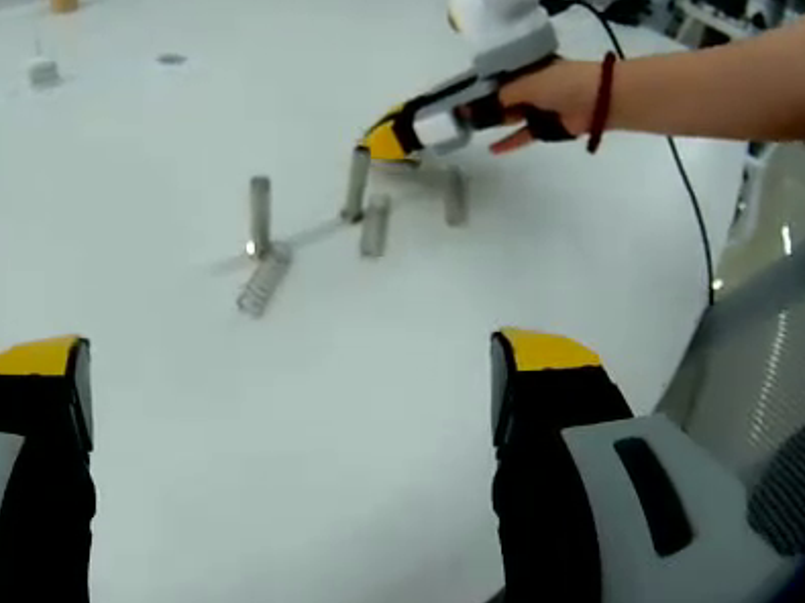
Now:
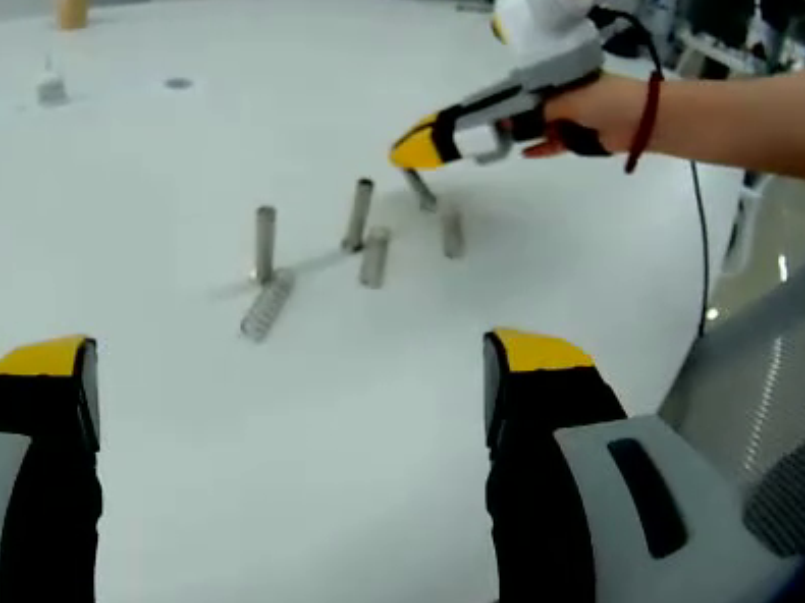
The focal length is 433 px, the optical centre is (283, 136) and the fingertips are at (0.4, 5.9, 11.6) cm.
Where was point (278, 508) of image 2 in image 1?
[278, 492]
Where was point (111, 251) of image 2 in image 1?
[104, 234]
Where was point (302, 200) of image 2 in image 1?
[298, 167]
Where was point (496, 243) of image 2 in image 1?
[500, 209]
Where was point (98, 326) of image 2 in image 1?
[93, 312]
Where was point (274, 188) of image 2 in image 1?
[268, 157]
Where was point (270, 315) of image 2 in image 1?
[267, 290]
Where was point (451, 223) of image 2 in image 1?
[453, 189]
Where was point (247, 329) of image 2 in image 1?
[244, 304]
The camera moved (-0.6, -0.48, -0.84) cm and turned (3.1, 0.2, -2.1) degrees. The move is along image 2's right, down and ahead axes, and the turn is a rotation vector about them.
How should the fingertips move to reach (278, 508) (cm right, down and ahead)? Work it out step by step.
In image 1: (278, 492)
Lens distortion: too large to triangulate
Depth by eye ≈ 14.3 cm
Right of the camera ≈ -0.2 cm
Down from the camera ≈ 16.9 cm
Offset = (right, down, depth) − fingertips = (-0.2, 16.9, 14.3) − (0.4, 5.9, 11.6) = (-0.6, 11.0, 2.7) cm
Would the fingertips close on that exact spot? no
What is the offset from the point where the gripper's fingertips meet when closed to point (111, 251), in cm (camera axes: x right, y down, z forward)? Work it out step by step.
In image 1: (104, 234)
Lens distortion: large, but it mostly cancels out here
Without the rotation = (104, 234) rotated by (-3.1, -0.2, 2.1) degrees = (96, 252)
Disparity in x = 96 − 111 = -15 px
Pixels from centre = 96 − 283 = -187 px
Depth = (focal length × move right − pixels from centre × move ahead) / disparity = (433 × (-0.6) − (-187) × (-0.84)) / (-15) = (-259.8 − 157.08) / (-15) = -416.88 / (-15) = 27.8 cm
Right of the camera ≈ -12.0 cm
Down from the camera ≈ 8.0 cm
Offset = (right, down, depth) − fingertips = (-12.0, 8.0, 27.8) − (0.4, 5.9, 11.6) = (-12.4, 2.1, 16.2) cm
Would the fingertips close on that exact spot? no
